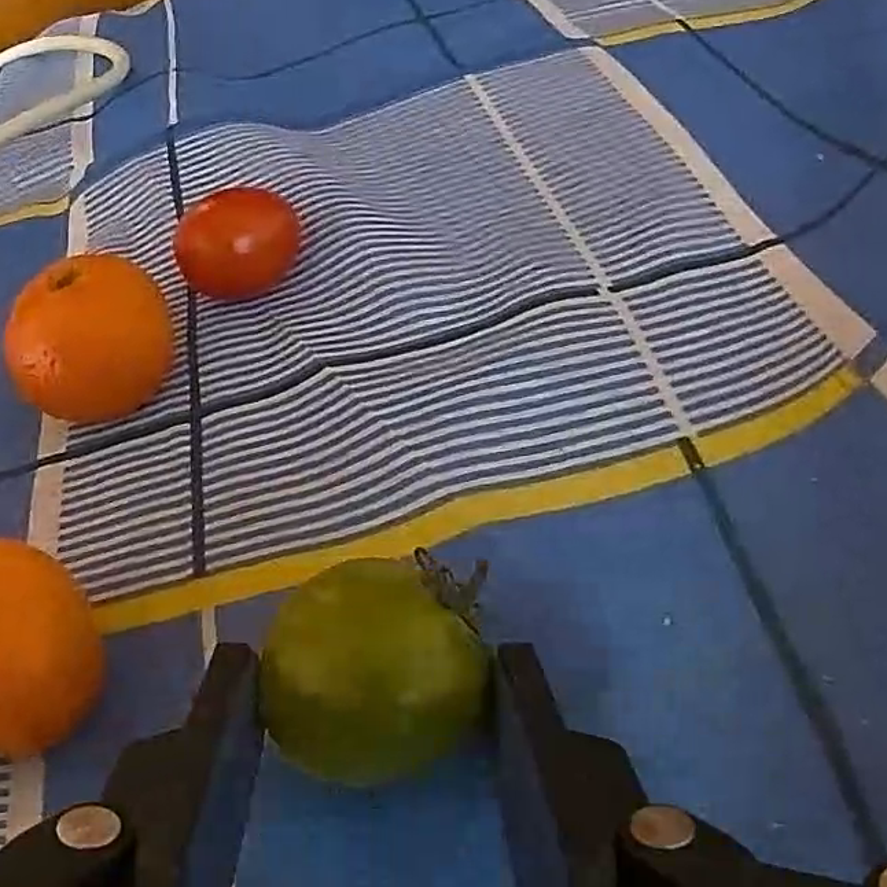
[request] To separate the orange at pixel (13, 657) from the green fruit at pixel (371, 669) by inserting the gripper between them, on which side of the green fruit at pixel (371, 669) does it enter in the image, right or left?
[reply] left
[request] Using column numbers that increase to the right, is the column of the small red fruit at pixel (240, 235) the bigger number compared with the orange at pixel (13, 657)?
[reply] yes
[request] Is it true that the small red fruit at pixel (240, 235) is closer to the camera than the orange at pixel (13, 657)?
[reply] no
